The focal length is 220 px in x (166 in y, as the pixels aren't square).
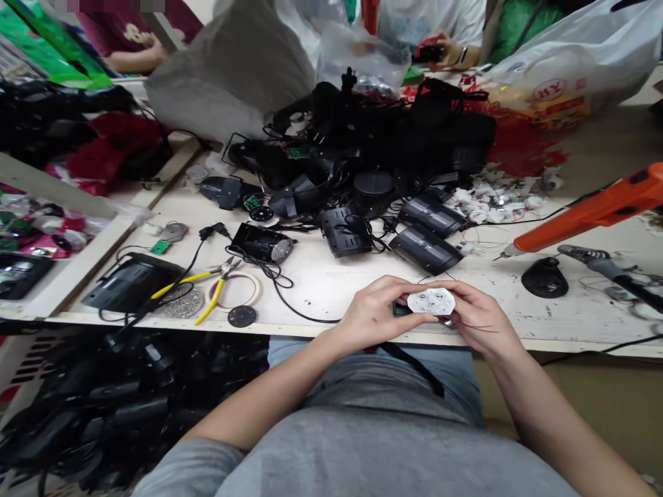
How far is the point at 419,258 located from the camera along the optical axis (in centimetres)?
34.2

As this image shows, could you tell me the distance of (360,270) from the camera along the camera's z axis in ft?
1.31

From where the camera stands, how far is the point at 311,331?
1.167 ft

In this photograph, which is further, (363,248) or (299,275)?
(299,275)

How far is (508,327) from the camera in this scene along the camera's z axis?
0.23 metres

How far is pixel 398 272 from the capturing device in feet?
1.29

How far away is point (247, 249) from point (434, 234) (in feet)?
1.19

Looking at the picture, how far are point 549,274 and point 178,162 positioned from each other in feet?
2.90

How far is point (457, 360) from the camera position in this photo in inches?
16.39

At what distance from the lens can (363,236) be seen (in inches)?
14.07

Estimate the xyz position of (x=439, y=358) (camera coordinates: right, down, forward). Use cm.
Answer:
(22.2, 29.6, 41.6)

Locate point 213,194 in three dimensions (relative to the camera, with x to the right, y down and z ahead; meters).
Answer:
(-0.244, -0.150, 0.476)

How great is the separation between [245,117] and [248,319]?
554mm

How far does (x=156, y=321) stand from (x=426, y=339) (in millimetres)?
454

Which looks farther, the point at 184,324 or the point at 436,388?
the point at 184,324

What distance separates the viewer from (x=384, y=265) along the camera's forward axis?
0.40 m

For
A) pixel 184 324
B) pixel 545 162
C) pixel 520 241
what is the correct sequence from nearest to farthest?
pixel 520 241 < pixel 184 324 < pixel 545 162

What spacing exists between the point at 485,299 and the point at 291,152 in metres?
0.42

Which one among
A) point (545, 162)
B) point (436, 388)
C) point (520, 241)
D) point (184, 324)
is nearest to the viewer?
point (520, 241)

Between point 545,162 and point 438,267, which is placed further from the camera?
point 545,162

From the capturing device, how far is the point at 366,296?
10.24 inches

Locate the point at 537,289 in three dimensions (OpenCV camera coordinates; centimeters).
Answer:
(35.7, 9.4, 34.1)

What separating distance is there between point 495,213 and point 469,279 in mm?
186
